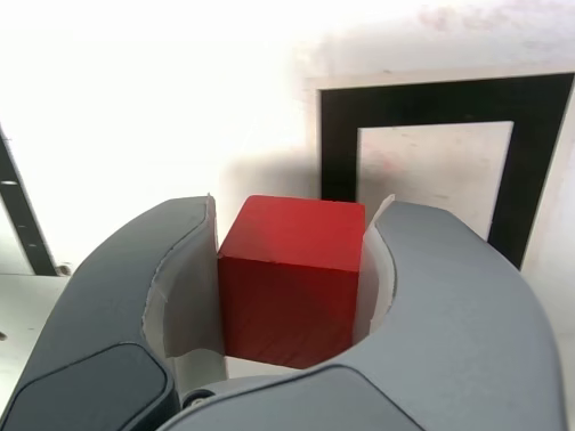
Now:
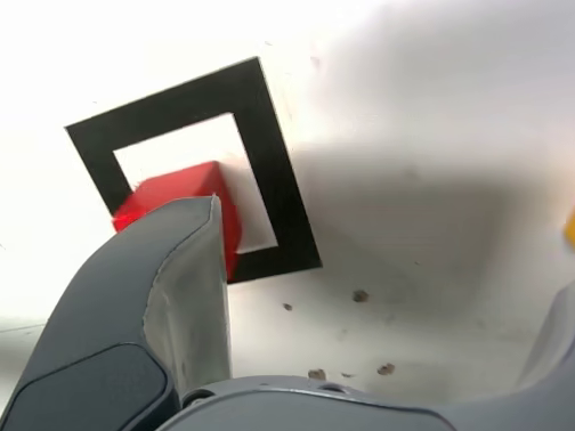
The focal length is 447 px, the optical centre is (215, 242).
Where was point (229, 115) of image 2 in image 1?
[505, 126]
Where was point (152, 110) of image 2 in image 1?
[426, 99]
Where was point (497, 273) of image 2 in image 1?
out of view
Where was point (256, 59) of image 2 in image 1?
[568, 78]
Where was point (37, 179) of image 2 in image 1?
[254, 137]
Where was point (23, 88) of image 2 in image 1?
[292, 39]
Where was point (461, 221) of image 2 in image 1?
out of view
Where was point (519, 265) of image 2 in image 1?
out of view
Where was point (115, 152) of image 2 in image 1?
[360, 131]
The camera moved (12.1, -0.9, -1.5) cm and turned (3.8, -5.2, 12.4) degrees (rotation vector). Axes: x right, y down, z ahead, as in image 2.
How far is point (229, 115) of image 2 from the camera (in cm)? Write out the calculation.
Same point in image 1: (505, 126)
Lens distortion: small
Without the rotation = (505, 126) rotated by (-3.8, 5.2, -12.4) degrees = (529, 85)
Disparity in x = 529 - 229 = 300 px
Pixels from centre = 529 - 215 = 314 px
Depth = (focal length * move right - pixels from centre * move ahead) / disparity = (447 * 12.1 - 314 * (-1.5)) / 300 = (5408.7 - (-471)) / 300 = 5879.7 / 300 = 19.6 cm
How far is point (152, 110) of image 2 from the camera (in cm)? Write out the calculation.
Same point in image 1: (426, 99)
Lens distortion: small
Without the rotation = (426, 99) rotated by (-3.8, 5.2, -12.4) degrees = (438, 78)
Disparity in x = 438 - 152 = 286 px
Pixels from centre = 438 - 215 = 223 px
Depth = (focal length * move right - pixels from centre * move ahead) / disparity = (447 * 12.1 - 223 * (-1.5)) / 286 = (5408.7 - (-334.5)) / 286 = 5743.2 / 286 = 20.1 cm
